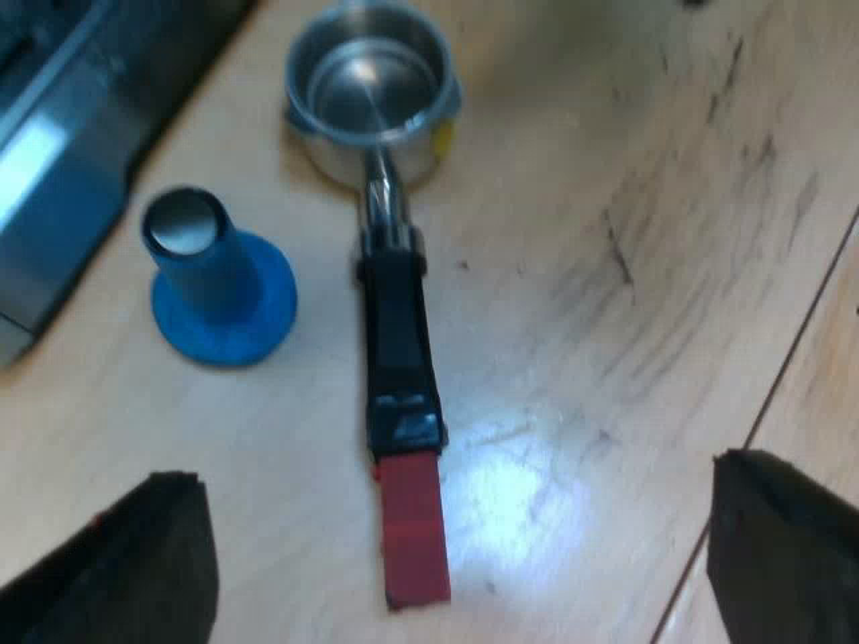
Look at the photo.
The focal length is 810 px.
Q1. Tell me the distance between the camera and the espresso machine. Report lengths in cm. Use a full sentence.
A1. The distance between the lens and the espresso machine is 26.1 cm.

Q2. How wide is the blue tamper, so I know how far to open the claw? Report lengths in cm. Use a full sentence.
A2. Side to side, the width of the blue tamper is about 4.8 cm.

Q3. When you look at this picture and think about how far things are from the camera, which would you say is nearer, the blue tamper or the pale wooden table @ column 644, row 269? Use a full sentence.
A3. Of the two, the blue tamper and the pale wooden table, the one nearest the camera is the blue tamper.

Q4. The metal holder — depth? Report lengths in cm. Use a full sentence.
A4. Measured from the camera, the metal holder is 27.8 cm away.

